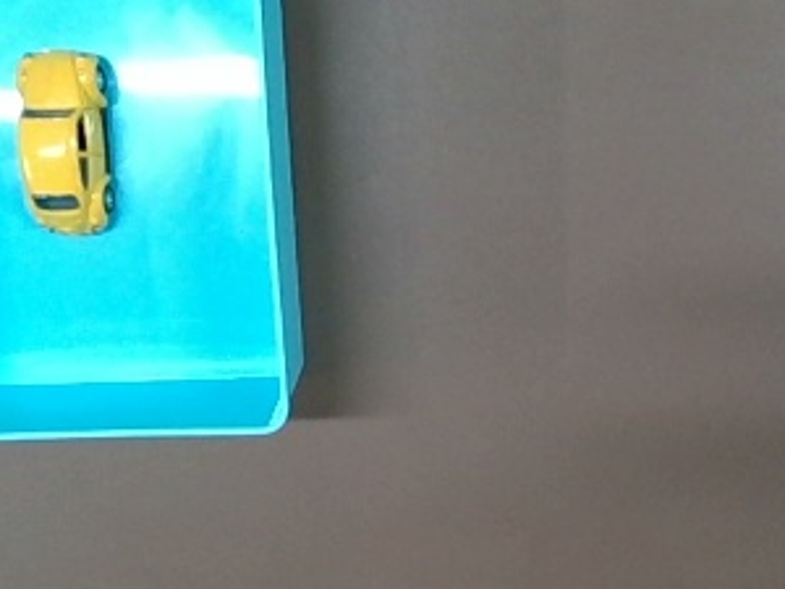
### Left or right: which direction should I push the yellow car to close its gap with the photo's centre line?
right

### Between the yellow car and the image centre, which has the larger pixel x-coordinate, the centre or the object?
the centre

